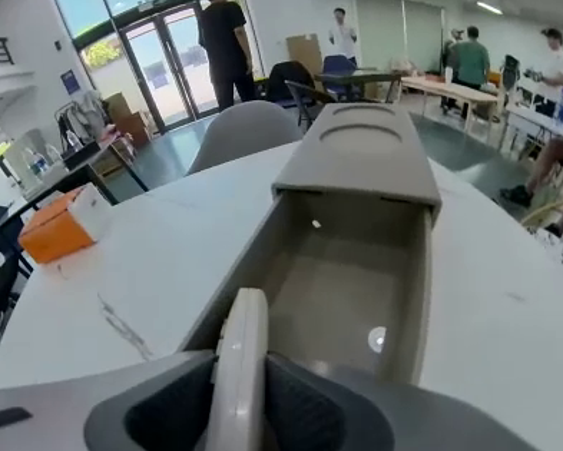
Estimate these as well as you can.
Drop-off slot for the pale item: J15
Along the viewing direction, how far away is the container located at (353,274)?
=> 16.3 cm
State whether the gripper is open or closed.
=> Closed on a pale object
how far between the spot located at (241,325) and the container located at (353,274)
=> 9.9 cm
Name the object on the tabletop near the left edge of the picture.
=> An orange and white box
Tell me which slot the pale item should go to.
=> The pale item should go to slot J15.
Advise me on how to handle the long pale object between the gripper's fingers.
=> Keep a steady, gentle grip on it and lower it slowly before letting go.
